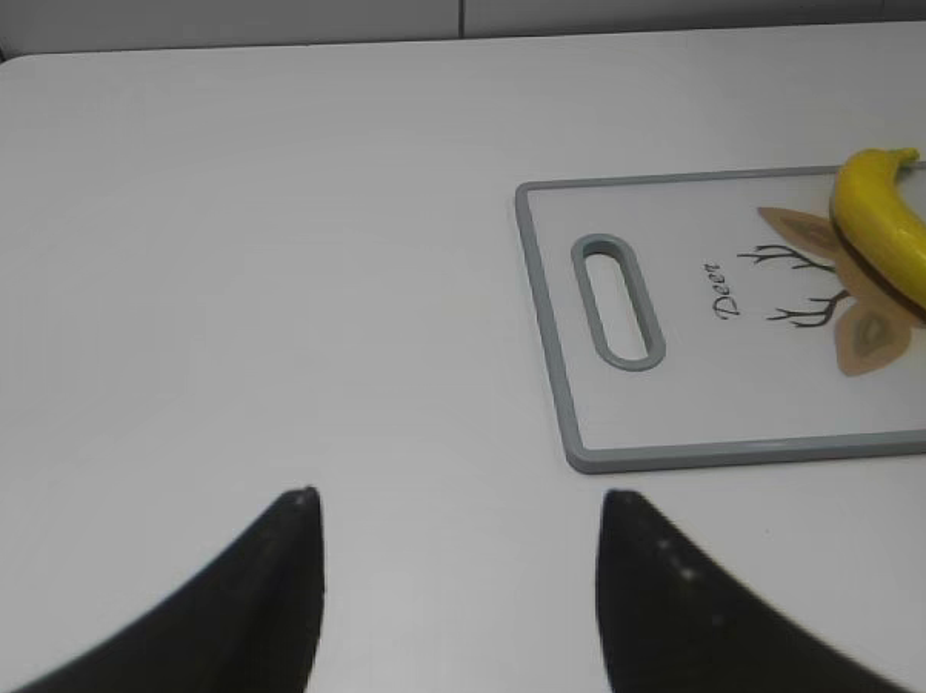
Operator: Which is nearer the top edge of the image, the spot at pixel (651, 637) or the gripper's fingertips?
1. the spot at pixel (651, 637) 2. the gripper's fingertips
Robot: 2
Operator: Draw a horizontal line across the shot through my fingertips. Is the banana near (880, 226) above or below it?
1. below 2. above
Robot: 2
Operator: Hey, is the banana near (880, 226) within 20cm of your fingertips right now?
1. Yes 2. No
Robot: 2
